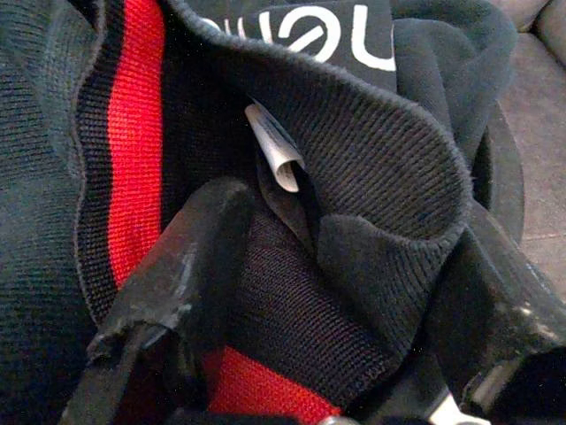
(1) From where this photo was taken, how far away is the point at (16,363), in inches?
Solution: approx. 2.7 in
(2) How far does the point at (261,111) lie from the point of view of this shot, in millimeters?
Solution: approx. 100 mm
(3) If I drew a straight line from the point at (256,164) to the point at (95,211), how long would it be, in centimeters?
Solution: approx. 5.4 cm
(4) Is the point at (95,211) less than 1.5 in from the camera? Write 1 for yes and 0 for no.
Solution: 0
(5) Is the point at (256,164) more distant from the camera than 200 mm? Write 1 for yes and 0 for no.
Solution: 0
